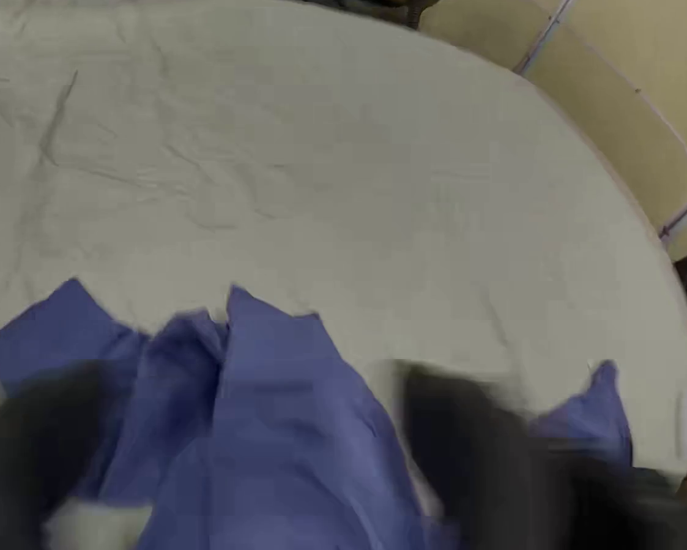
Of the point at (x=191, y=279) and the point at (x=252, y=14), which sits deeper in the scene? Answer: The point at (x=252, y=14)
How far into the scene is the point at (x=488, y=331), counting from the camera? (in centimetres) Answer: Roughly 31.4 centimetres
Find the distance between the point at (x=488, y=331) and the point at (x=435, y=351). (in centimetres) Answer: Roughly 7.0 centimetres
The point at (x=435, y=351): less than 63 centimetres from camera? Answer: Yep
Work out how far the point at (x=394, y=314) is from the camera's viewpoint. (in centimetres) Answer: Roughly 27.8 centimetres
